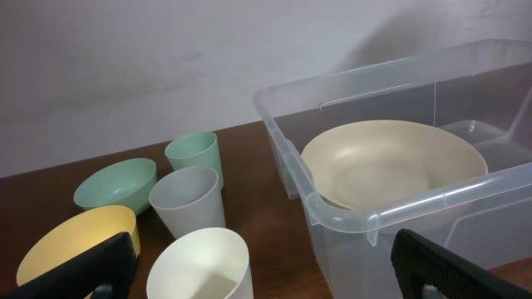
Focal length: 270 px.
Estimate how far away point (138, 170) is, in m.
0.456
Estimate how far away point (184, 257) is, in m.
0.238
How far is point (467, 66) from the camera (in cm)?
42.0
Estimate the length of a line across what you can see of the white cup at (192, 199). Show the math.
Actual size ≈ 6.9 cm
Edges: (155, 209), (220, 193)
Apparent size = √((220 − 155)² + (209 − 193)²) = 67 px
